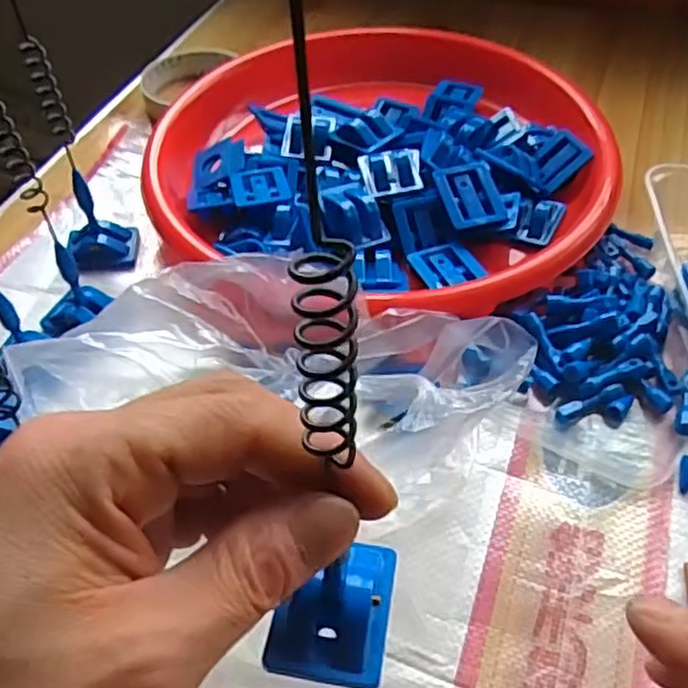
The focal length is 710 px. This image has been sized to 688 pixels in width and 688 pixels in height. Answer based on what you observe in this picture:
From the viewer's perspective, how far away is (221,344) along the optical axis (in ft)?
1.05

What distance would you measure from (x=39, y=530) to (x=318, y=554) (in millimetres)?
61

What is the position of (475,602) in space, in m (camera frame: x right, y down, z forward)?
(0.055, 0.110, 0.302)

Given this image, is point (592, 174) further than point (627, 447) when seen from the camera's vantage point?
Yes

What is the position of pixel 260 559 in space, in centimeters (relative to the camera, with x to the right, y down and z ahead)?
(-1.9, 4.8, 15.9)

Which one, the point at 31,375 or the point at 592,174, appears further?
the point at 592,174

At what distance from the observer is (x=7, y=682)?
0.13 m

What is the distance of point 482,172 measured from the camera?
17.43 inches

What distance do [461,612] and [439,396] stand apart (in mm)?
92

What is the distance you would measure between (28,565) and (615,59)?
2.046ft

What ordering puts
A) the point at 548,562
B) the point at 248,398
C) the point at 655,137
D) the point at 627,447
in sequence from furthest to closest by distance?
the point at 655,137 > the point at 627,447 > the point at 548,562 > the point at 248,398

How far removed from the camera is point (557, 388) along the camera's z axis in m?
0.36

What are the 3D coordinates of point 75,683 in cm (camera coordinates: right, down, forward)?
(-4.9, 6.1, 12.9)

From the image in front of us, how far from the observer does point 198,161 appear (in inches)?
19.54

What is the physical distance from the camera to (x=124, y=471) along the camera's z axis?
0.15 m

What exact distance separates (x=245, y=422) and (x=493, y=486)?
206 mm

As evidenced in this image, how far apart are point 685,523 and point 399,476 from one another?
0.13 m

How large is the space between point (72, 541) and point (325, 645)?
93 millimetres

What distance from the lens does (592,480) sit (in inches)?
13.36

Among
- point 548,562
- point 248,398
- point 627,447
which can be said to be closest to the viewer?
point 248,398

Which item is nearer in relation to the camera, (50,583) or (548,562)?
(50,583)

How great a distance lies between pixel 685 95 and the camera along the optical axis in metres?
0.57

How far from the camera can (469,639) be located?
0.958 feet
